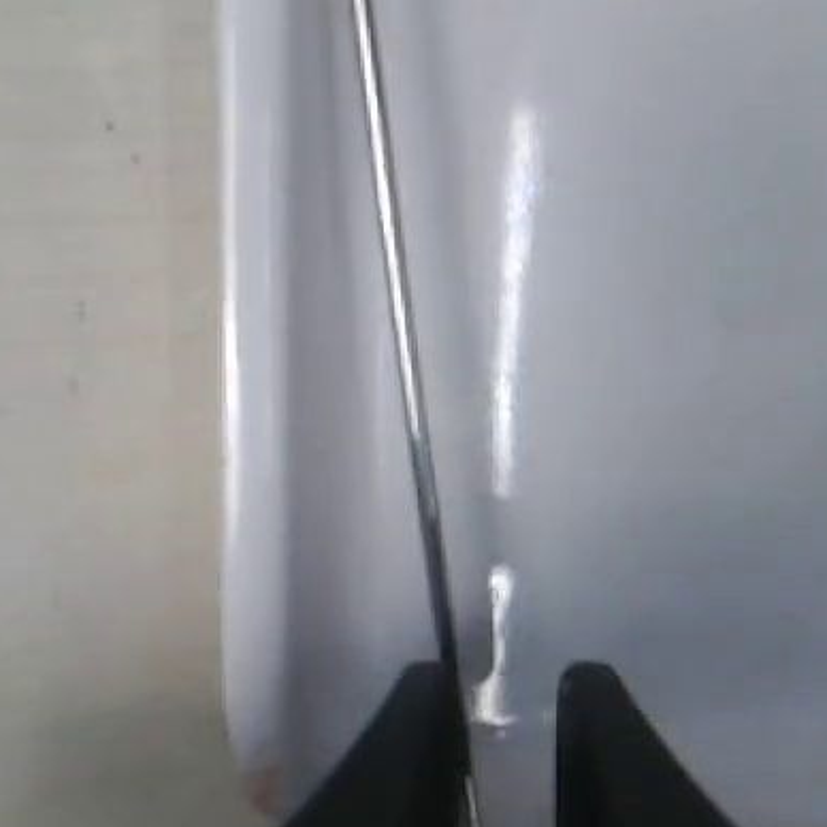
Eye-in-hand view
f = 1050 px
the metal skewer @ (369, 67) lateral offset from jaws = left by 1.6 centimeters
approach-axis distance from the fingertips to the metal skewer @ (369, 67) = 2.3 centimeters
